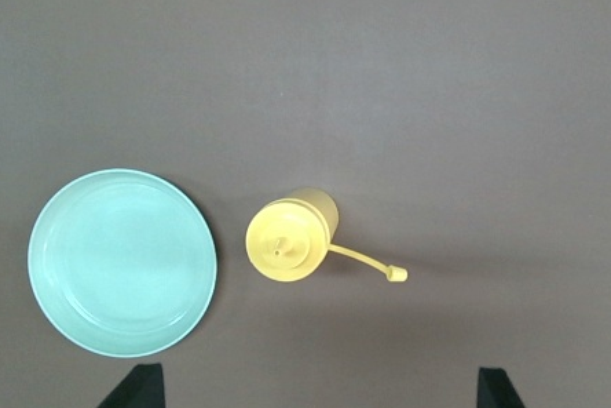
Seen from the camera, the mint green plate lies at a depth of 56.7 cm.
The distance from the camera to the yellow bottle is 39.9 cm.
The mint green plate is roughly 19.5 cm across.
